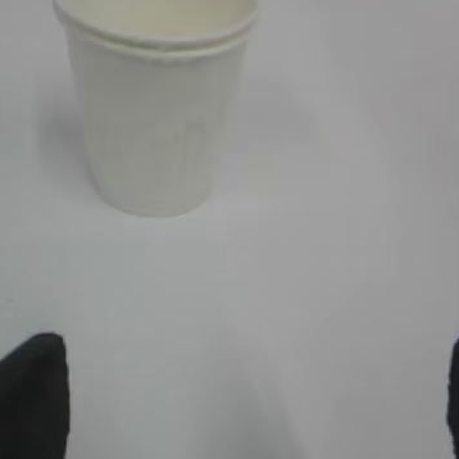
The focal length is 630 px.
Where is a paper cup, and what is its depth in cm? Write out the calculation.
Position in the image: (158, 23)
Opposite edges: (70, 61), (227, 102)
Span in the image = sqrt((227 - 70)**2 + (102 - 61)**2) = 162 px
Real span ~ 5.7 cm
Depth = focal length * real span / span in the image = 630 * 5.7 / 162 = 22.2 cm
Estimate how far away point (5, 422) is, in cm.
8.9
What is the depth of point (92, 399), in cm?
19.4
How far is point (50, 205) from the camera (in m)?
0.256
